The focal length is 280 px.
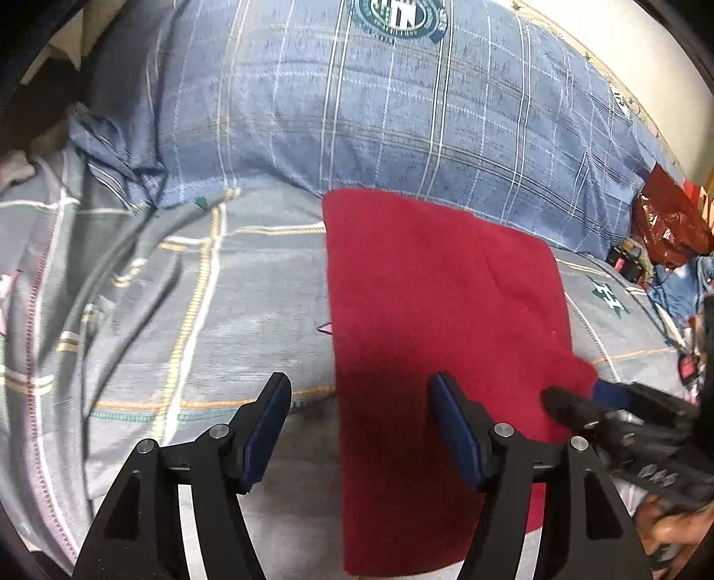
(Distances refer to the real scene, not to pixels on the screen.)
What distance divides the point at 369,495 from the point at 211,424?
0.331 ft

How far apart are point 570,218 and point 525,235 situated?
349 mm

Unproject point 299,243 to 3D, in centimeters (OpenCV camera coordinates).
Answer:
(-6.1, -6.1, 27.3)

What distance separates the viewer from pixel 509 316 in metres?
0.16

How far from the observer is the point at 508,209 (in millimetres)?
408

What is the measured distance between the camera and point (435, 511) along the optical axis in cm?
9.8

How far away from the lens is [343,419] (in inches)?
4.82

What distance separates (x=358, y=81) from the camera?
0.30 meters

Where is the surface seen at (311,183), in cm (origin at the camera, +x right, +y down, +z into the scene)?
(-6.9, -17.3, 37.1)

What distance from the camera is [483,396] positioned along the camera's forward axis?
12.8 cm

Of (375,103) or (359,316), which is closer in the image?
(359,316)

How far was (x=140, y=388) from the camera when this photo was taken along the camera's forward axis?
0.467 ft

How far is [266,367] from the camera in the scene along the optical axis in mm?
178

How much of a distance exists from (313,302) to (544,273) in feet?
0.63

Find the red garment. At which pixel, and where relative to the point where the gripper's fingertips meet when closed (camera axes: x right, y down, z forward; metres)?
[442,321], offset (0.046, -0.025, 0.017)

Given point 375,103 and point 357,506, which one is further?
point 375,103

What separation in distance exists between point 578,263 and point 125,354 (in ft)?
2.11

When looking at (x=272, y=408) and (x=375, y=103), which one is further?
(x=375, y=103)

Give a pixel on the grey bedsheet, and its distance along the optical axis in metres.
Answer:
(251, 312), 0.206 metres
